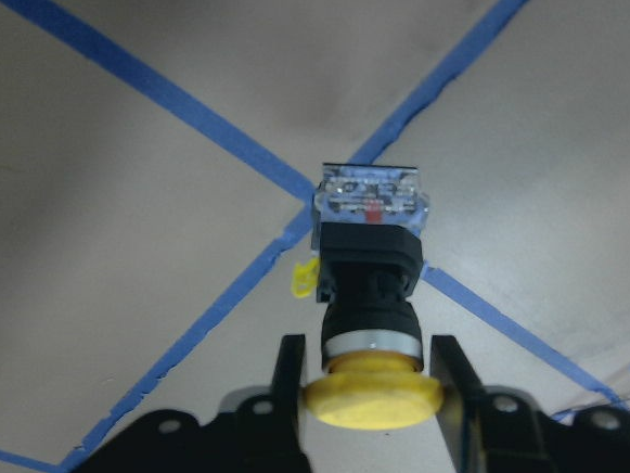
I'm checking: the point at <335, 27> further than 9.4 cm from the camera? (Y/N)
Y
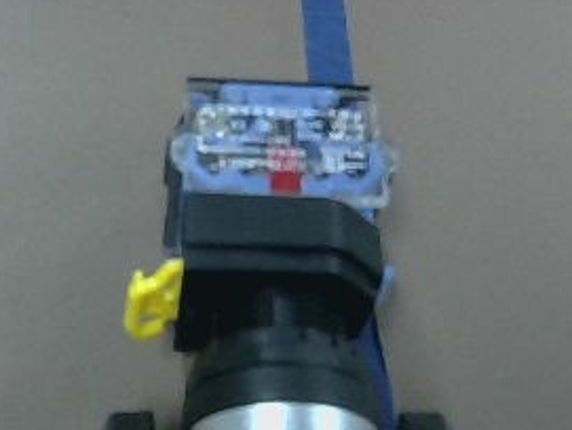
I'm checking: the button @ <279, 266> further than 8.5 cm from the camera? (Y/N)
Y
